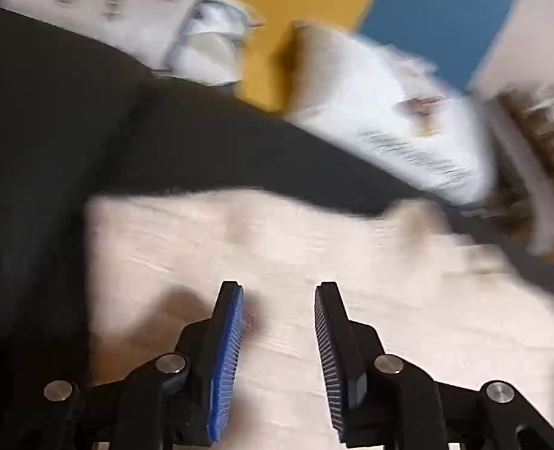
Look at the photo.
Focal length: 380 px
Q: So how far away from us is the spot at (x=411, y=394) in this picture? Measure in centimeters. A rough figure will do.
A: 7 centimeters
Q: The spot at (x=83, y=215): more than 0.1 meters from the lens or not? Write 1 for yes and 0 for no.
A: 1
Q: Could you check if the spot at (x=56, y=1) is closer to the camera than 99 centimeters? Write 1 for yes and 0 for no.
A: 1
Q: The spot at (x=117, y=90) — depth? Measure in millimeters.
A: 234 millimeters
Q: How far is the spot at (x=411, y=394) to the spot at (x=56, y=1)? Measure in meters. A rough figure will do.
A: 0.61 meters
